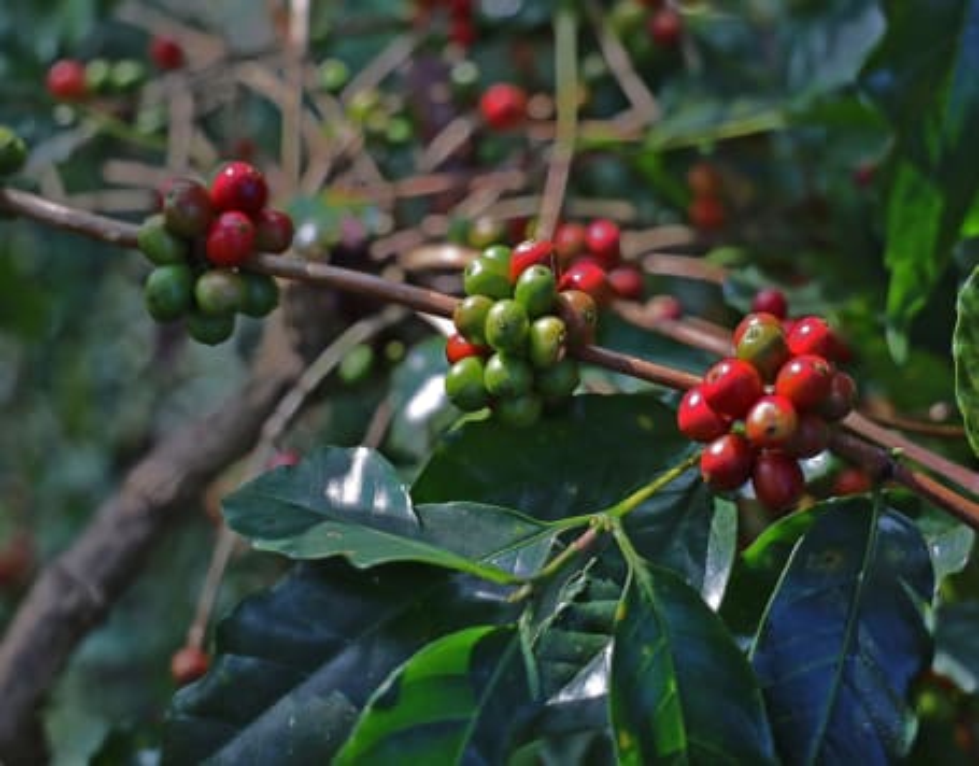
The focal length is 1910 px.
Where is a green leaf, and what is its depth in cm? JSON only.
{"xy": [379, 521], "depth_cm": 44.4}
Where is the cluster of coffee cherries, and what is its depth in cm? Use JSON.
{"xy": [769, 407], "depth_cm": 43.3}
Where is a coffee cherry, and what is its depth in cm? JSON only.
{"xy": [762, 347], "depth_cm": 44.6}
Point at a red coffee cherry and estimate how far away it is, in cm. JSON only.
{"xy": [732, 388], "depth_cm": 44.0}
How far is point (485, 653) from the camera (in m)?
0.42
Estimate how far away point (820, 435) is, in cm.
43.6
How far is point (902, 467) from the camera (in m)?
0.45
